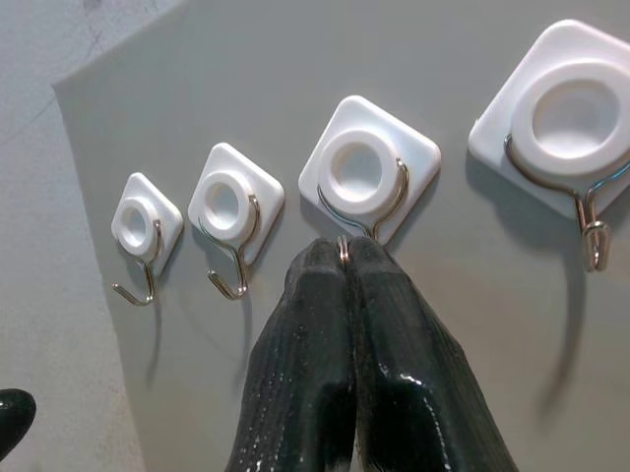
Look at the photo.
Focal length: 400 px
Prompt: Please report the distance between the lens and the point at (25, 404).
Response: 0.139 m

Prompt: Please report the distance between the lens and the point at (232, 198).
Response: 0.159 m

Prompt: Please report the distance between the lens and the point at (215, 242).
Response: 0.170 m

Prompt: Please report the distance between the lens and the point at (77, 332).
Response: 0.259 m

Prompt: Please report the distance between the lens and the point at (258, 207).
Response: 0.155 m

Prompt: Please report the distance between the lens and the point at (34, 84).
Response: 0.236 m

